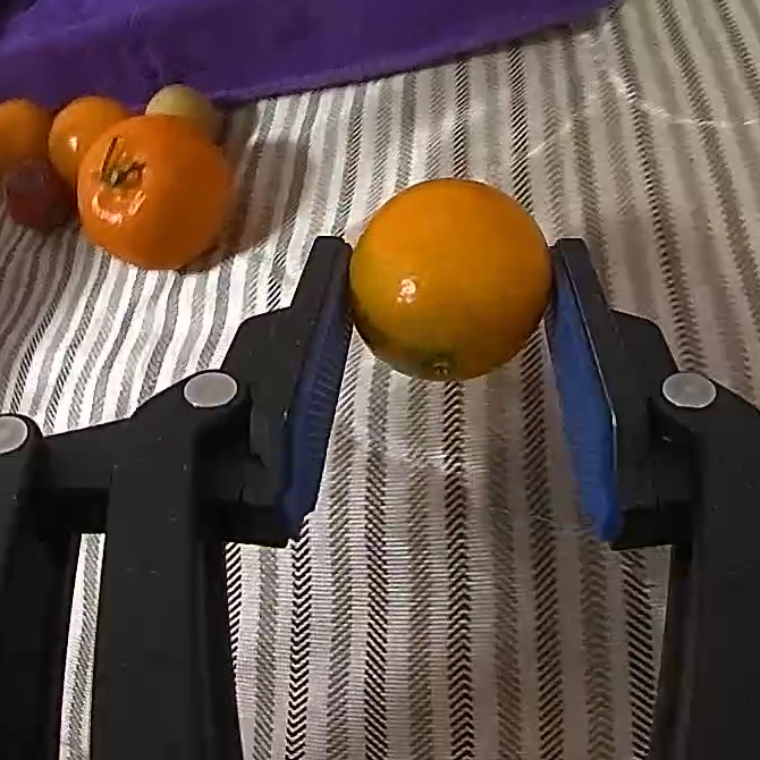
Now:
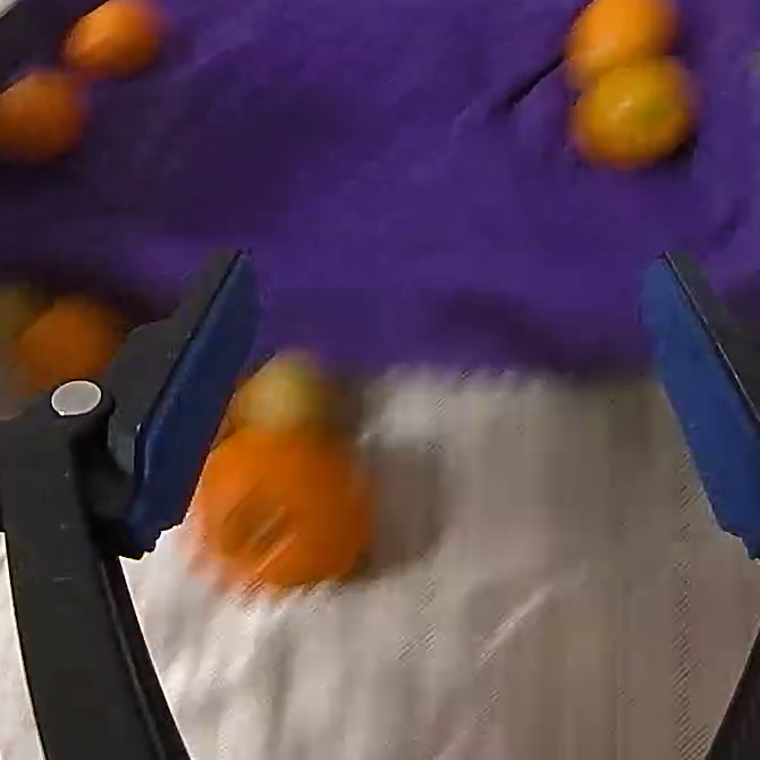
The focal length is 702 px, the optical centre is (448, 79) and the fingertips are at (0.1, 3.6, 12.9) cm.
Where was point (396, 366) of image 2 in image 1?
[274, 84]
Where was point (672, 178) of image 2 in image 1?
out of view
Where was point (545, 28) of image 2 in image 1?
out of view
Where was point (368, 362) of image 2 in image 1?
[252, 86]
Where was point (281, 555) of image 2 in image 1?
[138, 208]
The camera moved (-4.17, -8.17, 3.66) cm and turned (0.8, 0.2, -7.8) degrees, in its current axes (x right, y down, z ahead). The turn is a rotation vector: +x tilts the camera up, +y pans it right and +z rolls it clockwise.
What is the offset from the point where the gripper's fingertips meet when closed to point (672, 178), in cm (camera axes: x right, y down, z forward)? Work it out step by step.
In image 1: out of view, so can't triangulate
Depth ≈ 20.4 cm
Right of the camera ≈ 6.8 cm
Down from the camera ≈ 3.0 cm
Offset = (right, down, depth) − fingertips = (6.8, 3.0, 20.4) − (0.1, 3.6, 12.9) = (6.7, -0.6, 7.5) cm
Between the fingers? no
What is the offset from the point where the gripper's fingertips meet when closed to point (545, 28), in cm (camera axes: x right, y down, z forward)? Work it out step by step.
In image 1: out of view, so can't triangulate
Depth ≈ 27.2 cm
Right of the camera = (x − centre x) × depth ÷ focal length = (545 − 448) × 27.2 ÷ 702 = 3.8 cm
Down from the camera = (y − centre y) × depth ÷ focal length = (28 − 79) × 27.2 ÷ 702 = -2.0 cm
Offset = (right, down, depth) − fingertips = (3.8, -2.0, 27.2) − (0.1, 3.6, 12.9) = (3.7, -5.6, 14.3) cm
Between the fingers? no
